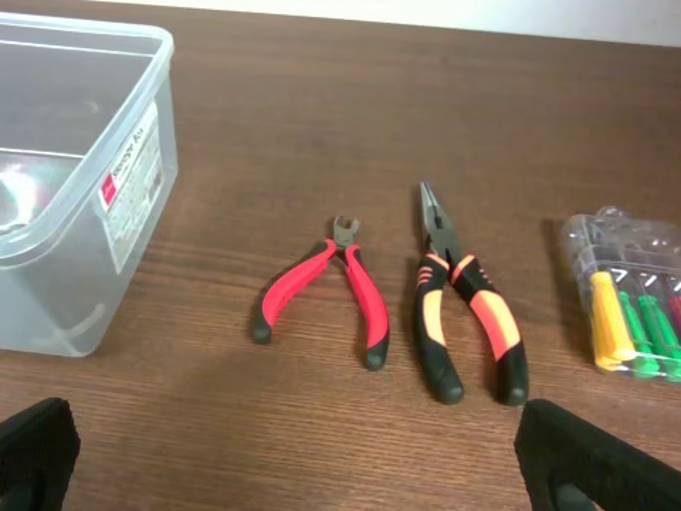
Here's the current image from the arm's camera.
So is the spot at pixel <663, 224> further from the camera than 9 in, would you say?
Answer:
yes
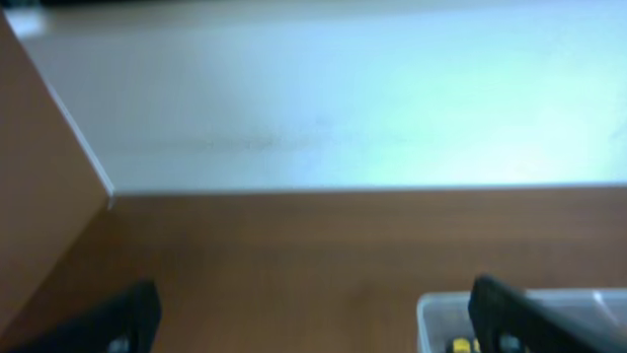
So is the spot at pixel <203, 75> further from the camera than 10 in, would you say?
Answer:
yes
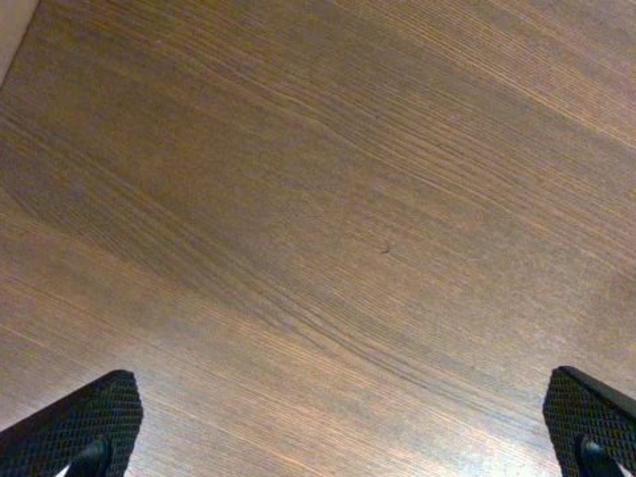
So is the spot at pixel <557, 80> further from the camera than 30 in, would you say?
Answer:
no
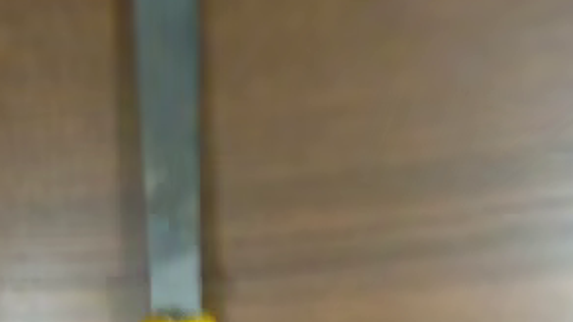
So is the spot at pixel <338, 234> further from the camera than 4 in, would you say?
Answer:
yes
